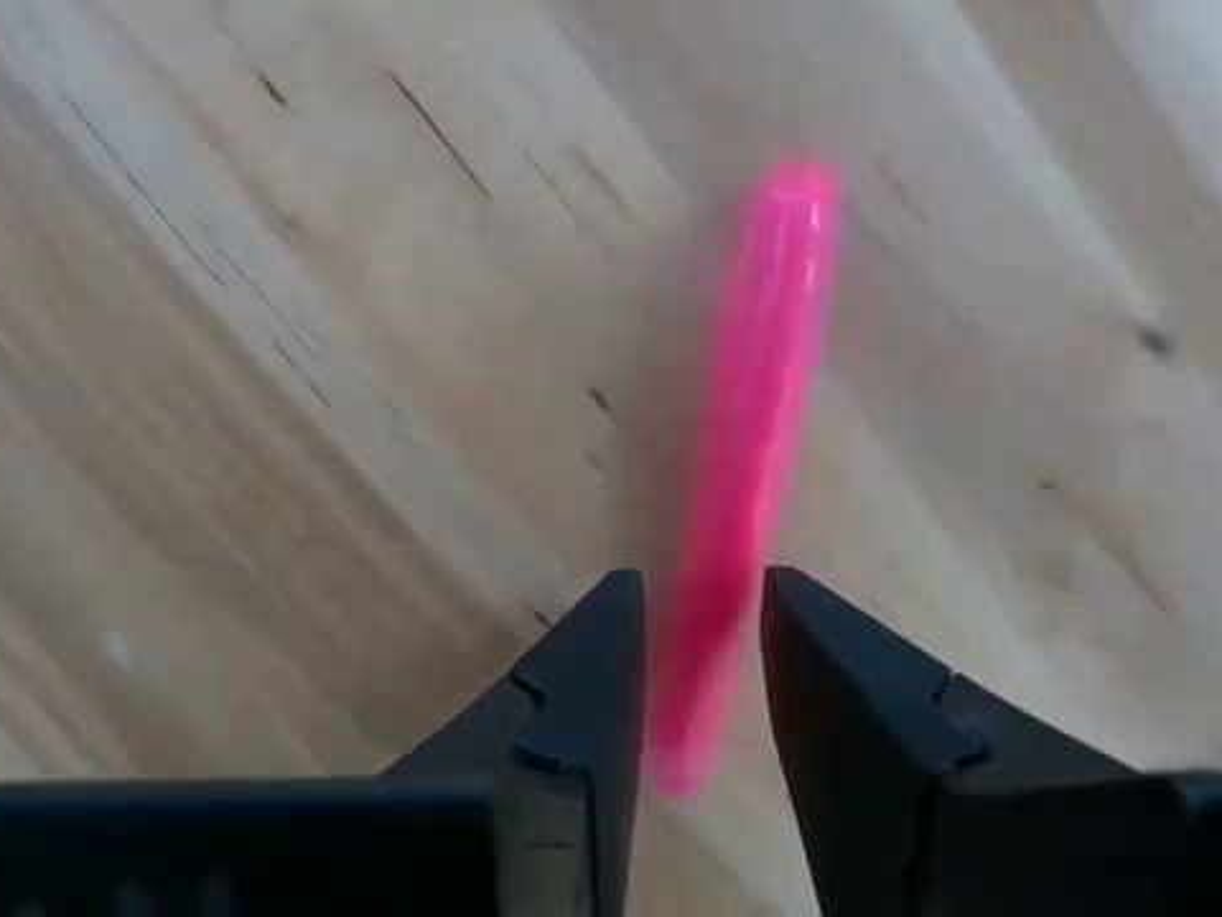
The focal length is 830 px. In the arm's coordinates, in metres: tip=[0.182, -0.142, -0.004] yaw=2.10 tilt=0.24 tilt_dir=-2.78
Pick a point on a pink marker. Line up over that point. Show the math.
Pink marker: at (744, 411)
Where the gripper would land: (699, 585)
Offset right in the image ≈ 0.005 m
Offset up in the image ≈ 0.025 m
Image right, in the arm's axes = (cos(yaw), sin(yaw)) = (cos(2.10), sin(2.10)) = (-0.505, 0.863)
Image up, in the arm's axes = (-sin(yaw), cos(yaw)) = (-0.863, -0.505)
Move = offset right × image right + offset up × image up = 0.005 × (-0.505, 0.863) + 0.025 × (-0.863, -0.505) = (-0.024, -0.008) m
New position = tip + move = (0.182, -0.142) + (-0.024, -0.008) = (0.158, -0.150) m
Length of the move = √((-0.024)² + (-0.008)²) = 0.025 m
Lined up before moving (within 0.02 m)? 0.025 ≥ 0.02, so no
